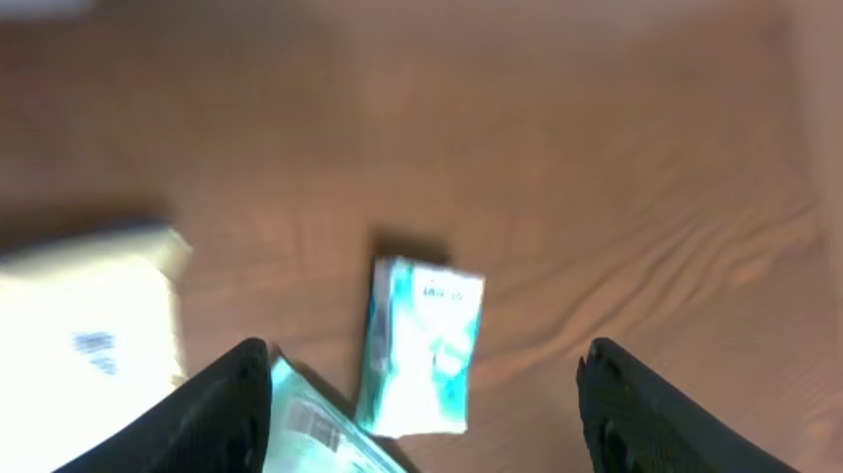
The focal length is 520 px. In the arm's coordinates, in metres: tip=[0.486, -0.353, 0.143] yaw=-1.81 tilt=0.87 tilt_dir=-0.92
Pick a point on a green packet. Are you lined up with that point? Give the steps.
Green packet: pixel (316, 441)
Spot straight below the gripper: (198, 317)
Offset right in the picture ~ 0.041 m
Offset up in the picture ~ -0.048 m
Picture right, in the arm's axes = (cos(yaw), sin(yaw)) = (cos(-1.81), sin(-1.81)) = (-0.237, -0.972)
Picture up, in the arm's axes = (-sin(yaw), cos(yaw)) = (0.972, -0.237)
Move = offset right * picture right + offset up * picture up = 0.041 * (-0.237, -0.972) + (-0.048) * (0.972, -0.237) = (-0.056, -0.028) m
New position = tip + move = (0.486, -0.353) + (-0.056, -0.028) = (0.430, -0.381) m
Distance to move = sqrt((-0.056)**2 + (-0.028)**2) = 0.063 m
Lined up (within 0.02 m)? 0.063 >= 0.02, so no
